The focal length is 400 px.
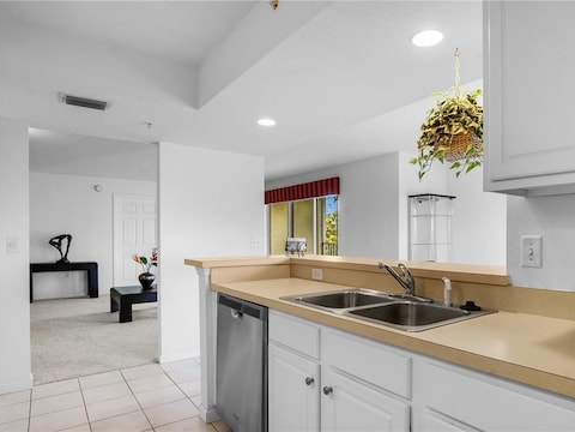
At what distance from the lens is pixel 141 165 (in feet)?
21.4

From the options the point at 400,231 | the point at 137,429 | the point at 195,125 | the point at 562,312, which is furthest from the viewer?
the point at 400,231

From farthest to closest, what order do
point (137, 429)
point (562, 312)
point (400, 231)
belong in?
point (400, 231), point (137, 429), point (562, 312)

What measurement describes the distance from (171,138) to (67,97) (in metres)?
1.12

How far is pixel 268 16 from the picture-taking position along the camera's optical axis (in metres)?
1.98

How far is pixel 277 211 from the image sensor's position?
8.90m

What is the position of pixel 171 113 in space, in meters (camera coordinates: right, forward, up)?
(-0.86, 3.06, 0.77)

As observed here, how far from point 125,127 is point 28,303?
1613 mm

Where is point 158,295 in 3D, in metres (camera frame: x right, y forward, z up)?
(-1.23, 3.92, -0.77)

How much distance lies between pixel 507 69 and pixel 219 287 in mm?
1877

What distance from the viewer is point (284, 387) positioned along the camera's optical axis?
6.06 feet

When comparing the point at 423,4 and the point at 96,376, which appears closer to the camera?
the point at 423,4

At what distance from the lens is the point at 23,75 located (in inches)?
95.1

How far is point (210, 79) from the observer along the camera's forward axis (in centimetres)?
272

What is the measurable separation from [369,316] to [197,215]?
2725mm

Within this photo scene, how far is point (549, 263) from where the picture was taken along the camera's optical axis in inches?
55.2

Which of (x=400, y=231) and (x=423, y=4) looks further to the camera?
(x=400, y=231)

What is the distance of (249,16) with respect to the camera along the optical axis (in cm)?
217

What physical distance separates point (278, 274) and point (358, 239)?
140 inches

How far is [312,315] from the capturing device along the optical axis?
1.63 metres

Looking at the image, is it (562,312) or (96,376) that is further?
(96,376)

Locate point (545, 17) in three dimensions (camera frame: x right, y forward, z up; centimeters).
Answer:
(77, 113, 59)

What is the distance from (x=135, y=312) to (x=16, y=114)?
3.60 meters
